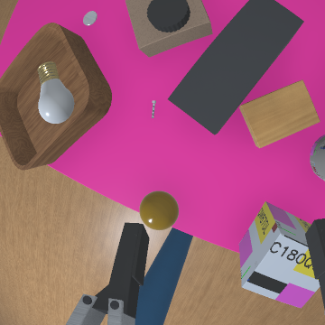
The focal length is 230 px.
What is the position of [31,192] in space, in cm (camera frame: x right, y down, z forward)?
(-85.8, 18.4, 134.8)

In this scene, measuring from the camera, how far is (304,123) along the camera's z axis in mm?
185

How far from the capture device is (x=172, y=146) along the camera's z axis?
255mm

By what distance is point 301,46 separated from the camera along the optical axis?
199mm

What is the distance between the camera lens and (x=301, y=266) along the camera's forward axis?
15.5cm

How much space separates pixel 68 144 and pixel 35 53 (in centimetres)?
13.3

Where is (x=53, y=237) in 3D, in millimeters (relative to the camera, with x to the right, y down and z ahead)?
(-717, 468, 1352)

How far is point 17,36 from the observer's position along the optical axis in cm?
30.2

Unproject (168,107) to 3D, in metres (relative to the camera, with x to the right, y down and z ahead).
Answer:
(0.006, -0.060, 0.250)

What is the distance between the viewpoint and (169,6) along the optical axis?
0.616 feet

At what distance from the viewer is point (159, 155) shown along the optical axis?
0.856 ft

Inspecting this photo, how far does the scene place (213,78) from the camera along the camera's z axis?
178 millimetres

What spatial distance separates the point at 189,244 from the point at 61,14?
0.750m

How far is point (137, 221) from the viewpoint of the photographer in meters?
1.155

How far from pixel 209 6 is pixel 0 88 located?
11.59 inches

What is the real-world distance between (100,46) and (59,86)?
0.233ft
